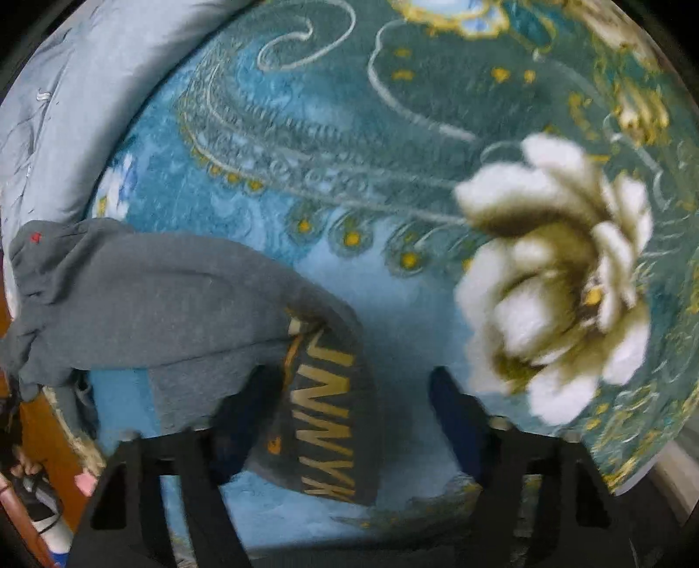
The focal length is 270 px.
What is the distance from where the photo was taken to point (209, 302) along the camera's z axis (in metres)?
0.139

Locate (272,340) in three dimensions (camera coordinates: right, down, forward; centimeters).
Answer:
(-4.3, 2.1, 14.2)

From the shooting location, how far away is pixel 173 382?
0.145 m

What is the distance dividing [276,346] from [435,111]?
0.536ft

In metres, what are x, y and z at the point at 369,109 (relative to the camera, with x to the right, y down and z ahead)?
(0.011, -0.110, 0.127)

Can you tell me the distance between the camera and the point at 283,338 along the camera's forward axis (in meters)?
0.142

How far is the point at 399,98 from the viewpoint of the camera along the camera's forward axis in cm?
12.5

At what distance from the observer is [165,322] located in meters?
0.139

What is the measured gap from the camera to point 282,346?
0.142 meters

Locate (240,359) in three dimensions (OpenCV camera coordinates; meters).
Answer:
(-0.062, 0.033, 0.141)

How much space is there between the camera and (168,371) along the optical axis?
0.478ft

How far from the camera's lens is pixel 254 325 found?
141 mm

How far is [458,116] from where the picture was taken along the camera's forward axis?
122 mm
